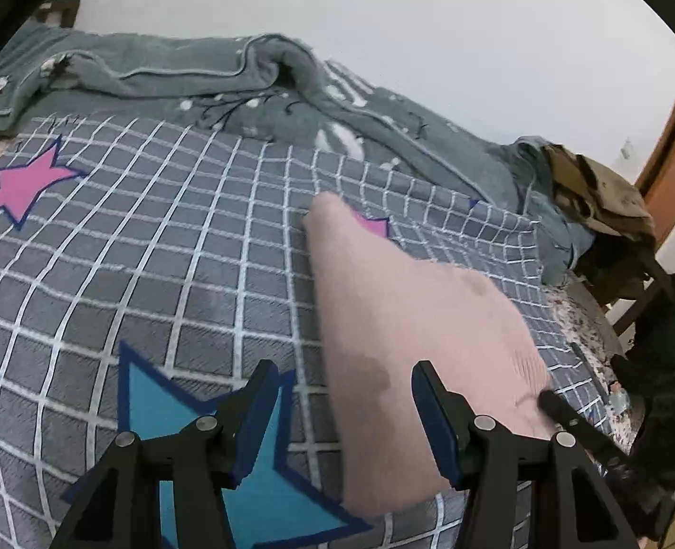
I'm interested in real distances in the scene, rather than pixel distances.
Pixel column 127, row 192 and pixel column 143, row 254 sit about 113 millimetres from each other.
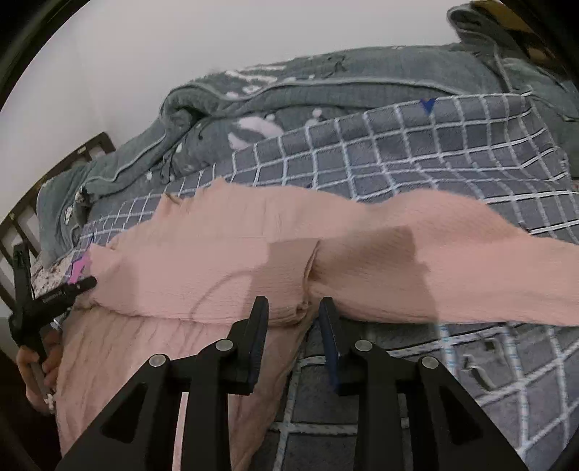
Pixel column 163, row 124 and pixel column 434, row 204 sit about 507 millimetres from each other.
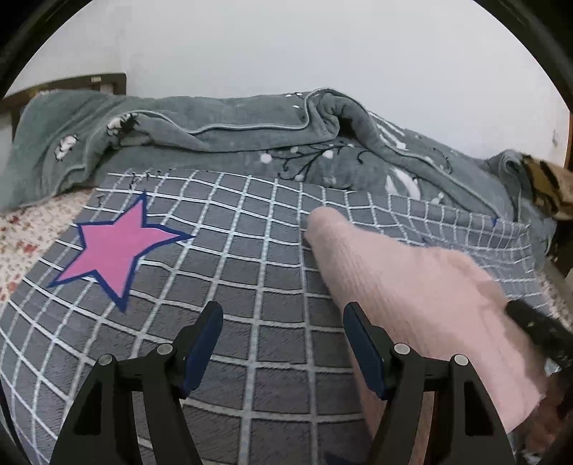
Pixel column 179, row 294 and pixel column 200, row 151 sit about 274 millimetres from each other.
